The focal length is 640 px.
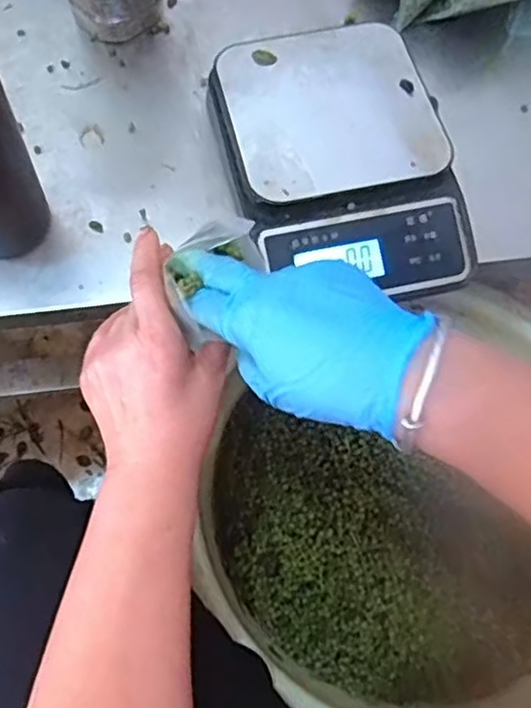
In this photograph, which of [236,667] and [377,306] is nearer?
[377,306]

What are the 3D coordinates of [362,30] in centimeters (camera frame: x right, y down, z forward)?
(7.3, -24.6, 47.9)

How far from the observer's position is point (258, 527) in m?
0.570

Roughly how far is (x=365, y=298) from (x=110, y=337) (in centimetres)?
15.3

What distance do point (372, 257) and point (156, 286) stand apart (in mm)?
165

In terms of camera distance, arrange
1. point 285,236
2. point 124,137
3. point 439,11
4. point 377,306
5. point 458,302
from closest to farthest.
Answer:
1. point 377,306
2. point 285,236
3. point 124,137
4. point 439,11
5. point 458,302

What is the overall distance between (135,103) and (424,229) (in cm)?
25.1

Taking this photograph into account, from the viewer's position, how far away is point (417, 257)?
45.5 centimetres

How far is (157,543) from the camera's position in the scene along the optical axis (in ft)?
1.100

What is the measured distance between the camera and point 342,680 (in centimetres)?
55.0

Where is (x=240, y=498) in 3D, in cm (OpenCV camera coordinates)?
(-2.4, 12.6, 58.4)

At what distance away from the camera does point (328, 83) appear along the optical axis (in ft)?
1.528

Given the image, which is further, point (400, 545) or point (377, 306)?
point (400, 545)

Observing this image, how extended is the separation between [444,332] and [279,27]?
37.2cm

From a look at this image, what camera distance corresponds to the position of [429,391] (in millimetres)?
293

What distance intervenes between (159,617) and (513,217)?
0.375m

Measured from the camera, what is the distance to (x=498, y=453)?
292 millimetres

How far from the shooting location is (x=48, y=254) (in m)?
0.456

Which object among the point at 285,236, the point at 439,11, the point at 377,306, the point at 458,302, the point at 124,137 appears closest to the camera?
the point at 377,306

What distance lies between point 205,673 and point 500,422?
263 mm

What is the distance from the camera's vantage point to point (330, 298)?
12.55 inches

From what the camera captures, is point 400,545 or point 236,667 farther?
point 400,545

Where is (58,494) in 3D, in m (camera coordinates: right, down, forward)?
(-0.186, 0.124, 0.570)
